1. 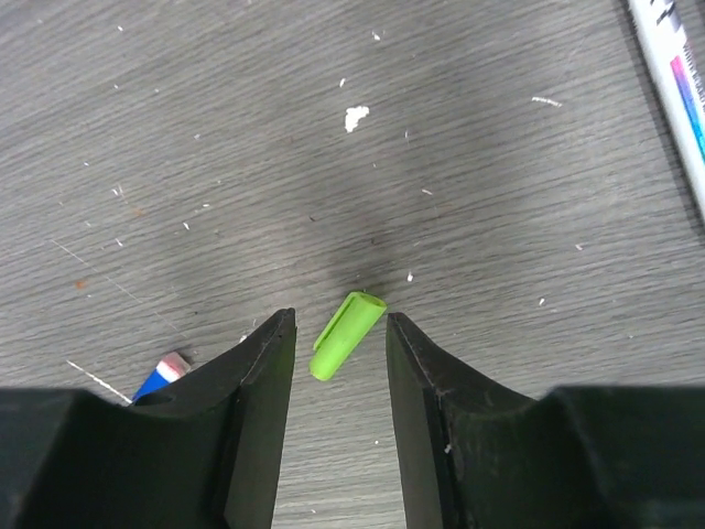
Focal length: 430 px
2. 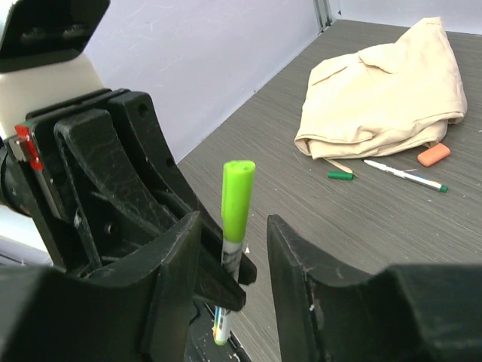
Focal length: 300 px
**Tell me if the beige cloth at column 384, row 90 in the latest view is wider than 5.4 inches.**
yep

